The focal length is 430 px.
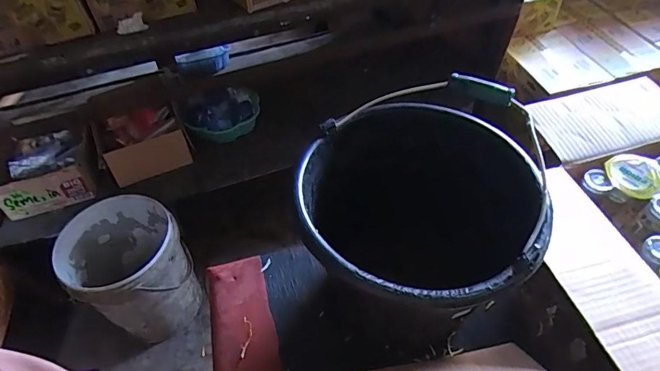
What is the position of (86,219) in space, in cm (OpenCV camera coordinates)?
(-68.1, 9.5, 119.8)

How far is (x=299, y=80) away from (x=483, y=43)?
23.68 inches

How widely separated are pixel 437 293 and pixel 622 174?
15.57 inches

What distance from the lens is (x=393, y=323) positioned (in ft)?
1.89

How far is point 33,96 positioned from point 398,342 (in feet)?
5.91

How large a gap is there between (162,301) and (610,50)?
172.5 centimetres

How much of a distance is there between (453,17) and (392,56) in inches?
8.23

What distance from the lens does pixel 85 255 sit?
49.25 inches

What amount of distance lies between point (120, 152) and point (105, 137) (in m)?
0.14

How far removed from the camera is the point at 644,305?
0.47 metres

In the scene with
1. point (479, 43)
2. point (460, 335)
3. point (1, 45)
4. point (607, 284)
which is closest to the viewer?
point (607, 284)

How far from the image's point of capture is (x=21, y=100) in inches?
67.58

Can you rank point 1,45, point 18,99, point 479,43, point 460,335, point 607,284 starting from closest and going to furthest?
point 607,284 → point 460,335 → point 1,45 → point 479,43 → point 18,99

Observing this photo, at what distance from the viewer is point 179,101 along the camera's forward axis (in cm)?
135.8

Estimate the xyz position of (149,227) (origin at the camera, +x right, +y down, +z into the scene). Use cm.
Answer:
(-53.5, 12.6, 127.5)

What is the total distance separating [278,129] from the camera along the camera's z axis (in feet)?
4.81

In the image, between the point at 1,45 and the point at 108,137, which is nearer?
the point at 1,45

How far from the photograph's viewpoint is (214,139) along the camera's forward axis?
136.3 centimetres

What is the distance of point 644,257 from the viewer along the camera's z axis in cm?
53.5

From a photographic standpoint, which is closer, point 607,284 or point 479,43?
point 607,284

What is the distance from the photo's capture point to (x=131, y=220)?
1.25 metres

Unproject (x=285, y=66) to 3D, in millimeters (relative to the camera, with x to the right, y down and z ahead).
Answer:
(-131, -345, 1268)

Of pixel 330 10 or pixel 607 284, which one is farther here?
pixel 330 10
